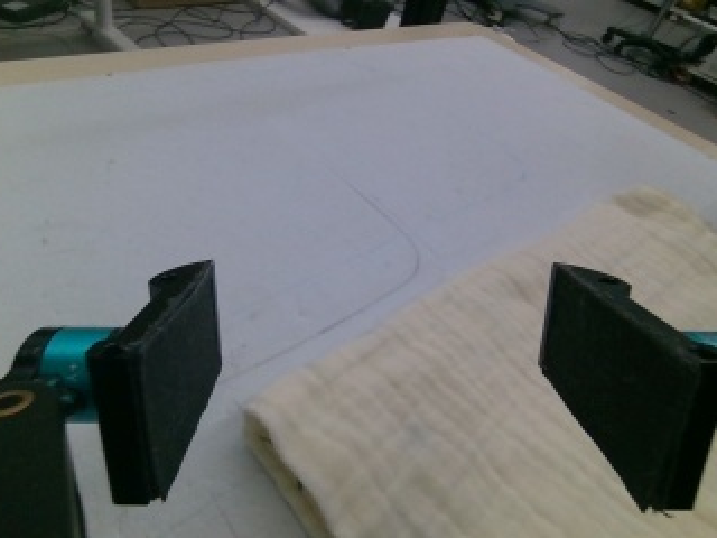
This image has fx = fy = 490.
Between point <301, 359> and point <149, 59>, the nearer to the camera turns out to be point <301, 359>.
Checking point <34, 301> against point <162, 335>, the farther from the camera turns out to be point <34, 301>.
From the viewpoint of this photo, point <346, 438> is 15.8 centimetres away.
Seen from the camera, point <713, 308> lies at a depth of 26.3 centimetres.
Looking through the camera, point <7, 122> is about 24.1 centimetres away.
